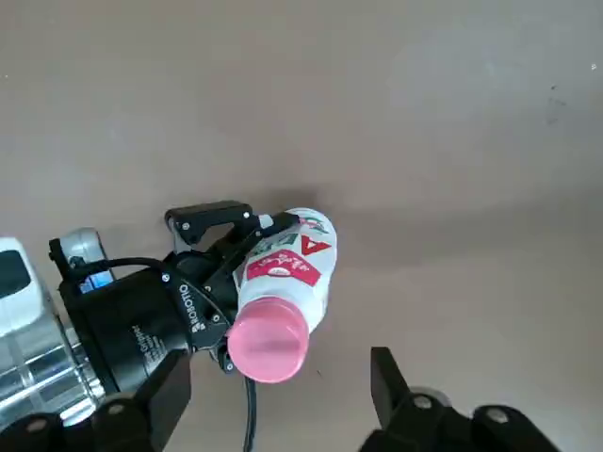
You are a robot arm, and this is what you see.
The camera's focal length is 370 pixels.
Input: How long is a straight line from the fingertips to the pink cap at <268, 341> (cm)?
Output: 2.6 centimeters.
